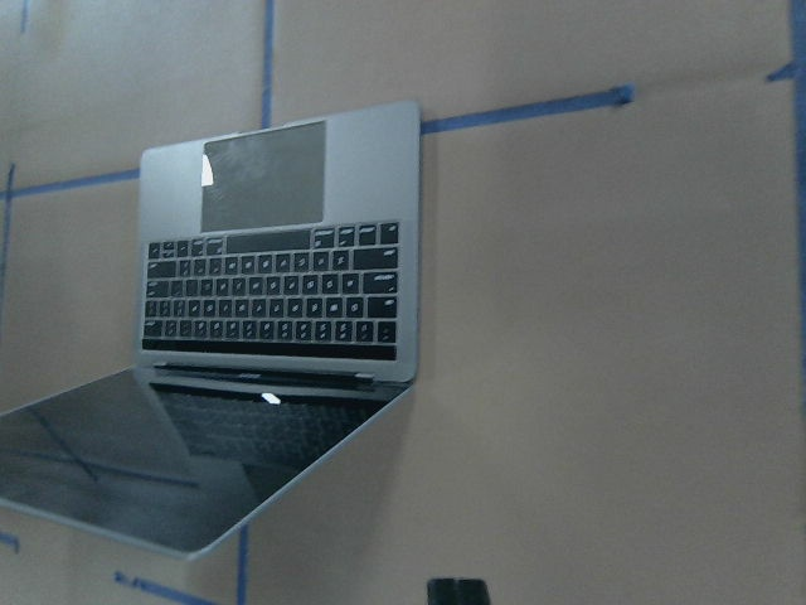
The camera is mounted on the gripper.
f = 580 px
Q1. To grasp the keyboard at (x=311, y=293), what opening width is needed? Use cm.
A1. 10.2 cm

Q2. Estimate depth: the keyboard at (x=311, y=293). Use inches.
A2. 18.3 in

